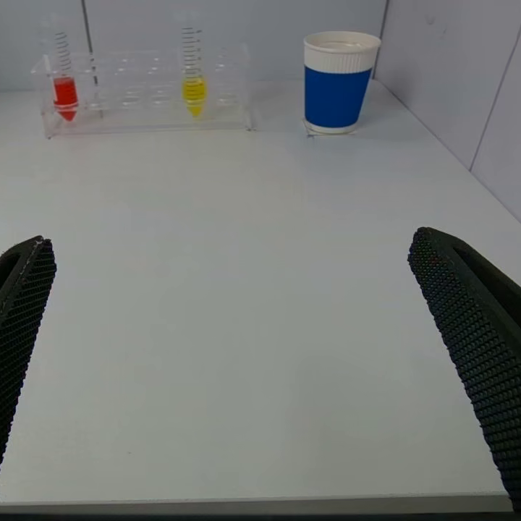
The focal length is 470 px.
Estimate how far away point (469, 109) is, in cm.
44.1
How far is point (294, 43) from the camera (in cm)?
64.4
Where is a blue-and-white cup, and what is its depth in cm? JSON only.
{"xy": [341, 51], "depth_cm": 45.5}
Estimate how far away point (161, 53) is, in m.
0.650
